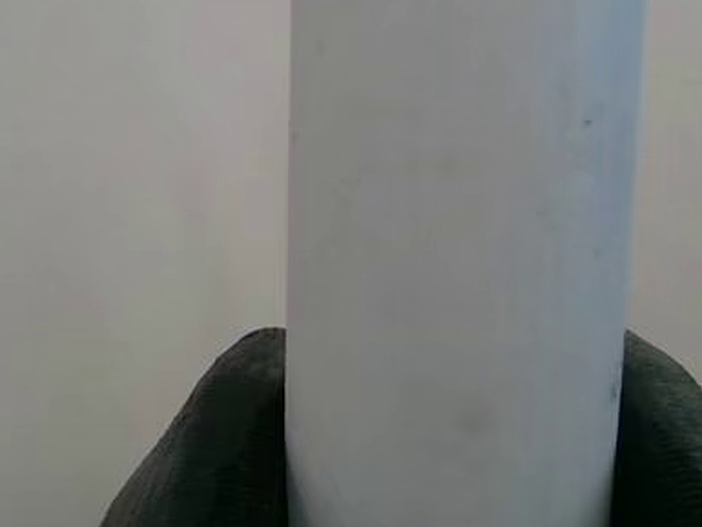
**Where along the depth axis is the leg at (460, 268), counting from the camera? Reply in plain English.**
The camera is 0.061 m from the leg at (460, 268).

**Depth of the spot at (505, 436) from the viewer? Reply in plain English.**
Estimated at 0.062 m.

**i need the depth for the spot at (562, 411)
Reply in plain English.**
Somewhere near 0.063 m.

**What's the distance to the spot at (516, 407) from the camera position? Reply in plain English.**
0.062 m or so.

